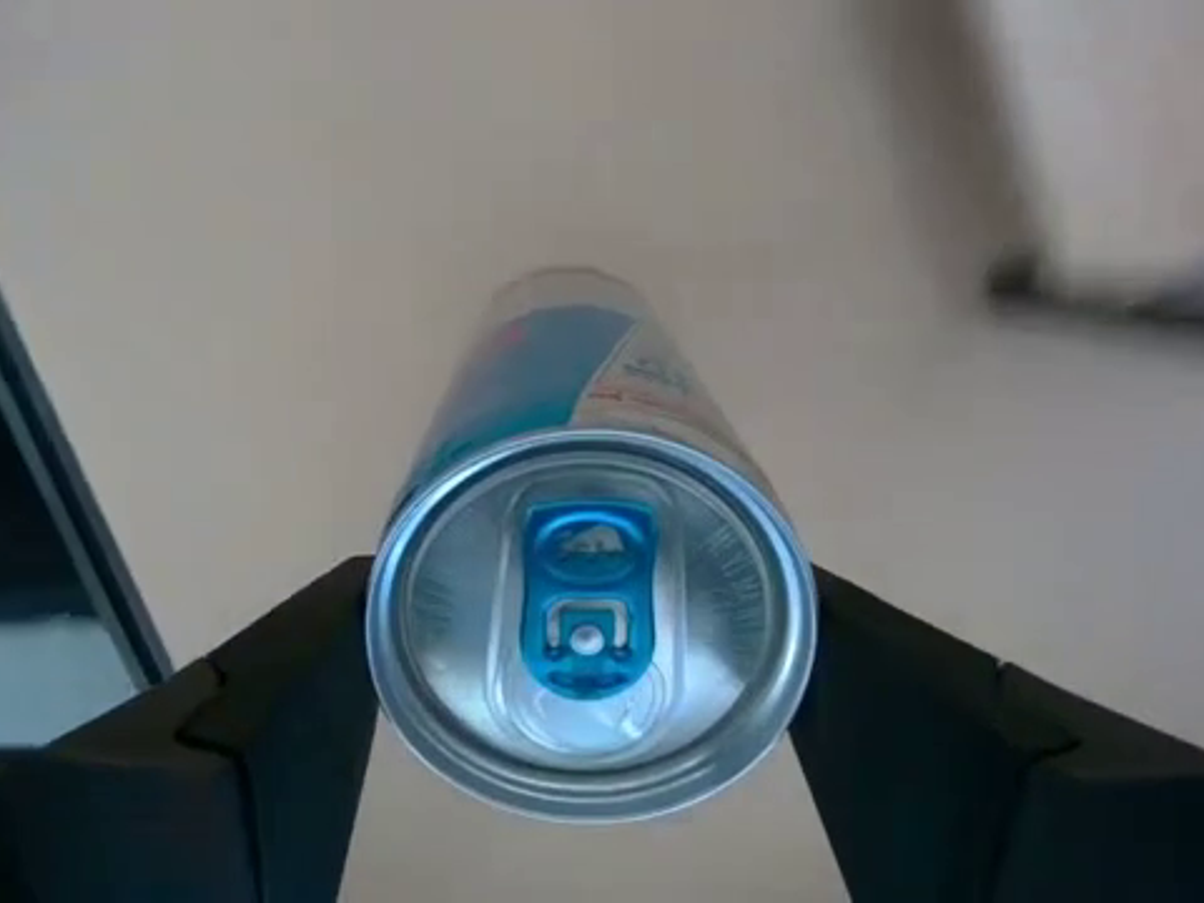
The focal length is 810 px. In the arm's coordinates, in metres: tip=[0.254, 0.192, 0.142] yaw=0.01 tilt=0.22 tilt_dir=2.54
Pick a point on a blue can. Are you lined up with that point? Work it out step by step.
Blue can: at (595, 588)
Where the gripper would land: (585, 593)
Error right in the image ≈ 0.002 m
Error up in the image ≈ 0.009 m
Image right, in the arm's axes = (cos(yaw), sin(yaw)) = (cos(0.01), sin(0.01)) = (1.000, 0.010)
Image up, in the arm's axes = (-sin(yaw), cos(yaw)) = (-0.010, 1.000)
Move = error right × image right + error up × image up = 0.002 × (1.000, 0.010) + 0.009 × (-0.010, 1.000) = (0.002, 0.009) m
Target = tip + move = (0.254, 0.192) + (0.002, 0.009) = (0.256, 0.201) m
Distance to move = √(0.002² + 0.009²) = 0.009 m
Lined up (within 0.02 m)? 0.009 < 0.02, so yes
